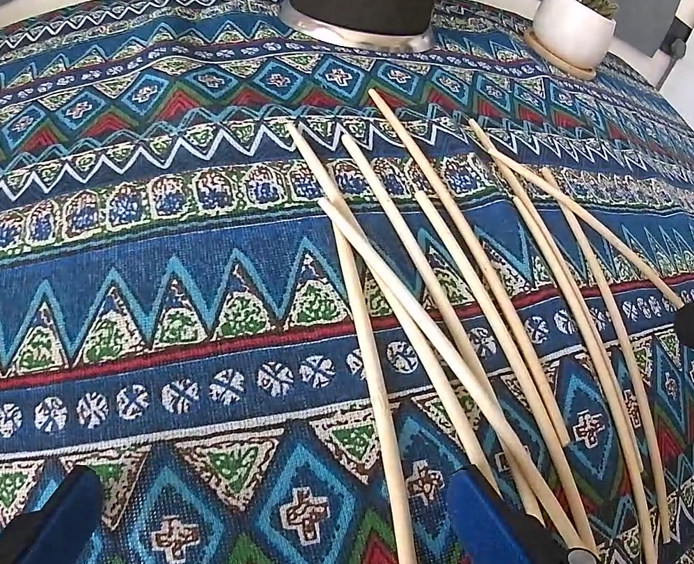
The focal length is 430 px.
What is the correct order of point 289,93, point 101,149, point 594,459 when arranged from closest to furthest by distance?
point 594,459
point 101,149
point 289,93

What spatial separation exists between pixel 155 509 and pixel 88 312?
7.0 cm

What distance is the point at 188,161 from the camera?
0.173m

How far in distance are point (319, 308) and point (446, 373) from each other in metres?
0.049

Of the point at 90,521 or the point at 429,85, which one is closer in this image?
the point at 90,521

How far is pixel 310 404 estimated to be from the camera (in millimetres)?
125

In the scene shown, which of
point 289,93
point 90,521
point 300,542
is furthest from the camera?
point 289,93

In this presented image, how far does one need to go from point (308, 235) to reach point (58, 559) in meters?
0.134

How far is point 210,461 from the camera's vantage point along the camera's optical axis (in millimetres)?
110

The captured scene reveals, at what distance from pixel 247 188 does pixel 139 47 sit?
0.161 metres

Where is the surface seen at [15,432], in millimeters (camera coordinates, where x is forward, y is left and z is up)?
(99, 103, -44)

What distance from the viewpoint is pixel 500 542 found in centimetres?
7.8

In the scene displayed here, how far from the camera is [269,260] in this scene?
152 millimetres

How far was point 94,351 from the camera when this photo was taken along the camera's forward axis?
0.120m

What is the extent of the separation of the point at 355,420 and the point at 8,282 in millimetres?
138

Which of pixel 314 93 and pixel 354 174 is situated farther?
pixel 314 93

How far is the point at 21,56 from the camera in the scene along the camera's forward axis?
0.735ft

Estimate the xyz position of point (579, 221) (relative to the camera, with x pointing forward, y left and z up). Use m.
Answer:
(0.205, -0.125, 0.036)

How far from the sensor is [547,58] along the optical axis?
0.345 m

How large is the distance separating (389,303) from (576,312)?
0.281ft

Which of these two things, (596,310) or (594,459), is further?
(596,310)

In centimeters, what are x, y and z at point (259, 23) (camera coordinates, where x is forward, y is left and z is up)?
(26.5, 5.2, 18.9)

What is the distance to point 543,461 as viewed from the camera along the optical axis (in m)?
0.130
